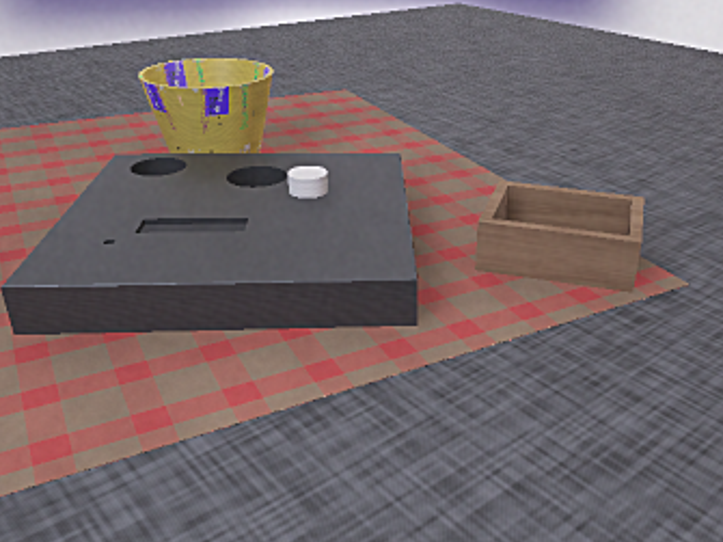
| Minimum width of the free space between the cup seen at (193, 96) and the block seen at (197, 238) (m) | 0.017 |
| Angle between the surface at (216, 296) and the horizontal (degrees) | 90 |
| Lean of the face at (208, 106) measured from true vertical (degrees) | 13 |
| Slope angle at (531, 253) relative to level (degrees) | 90 |
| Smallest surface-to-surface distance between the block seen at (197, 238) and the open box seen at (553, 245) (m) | 0.036 |
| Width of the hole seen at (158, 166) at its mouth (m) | 0.034 |
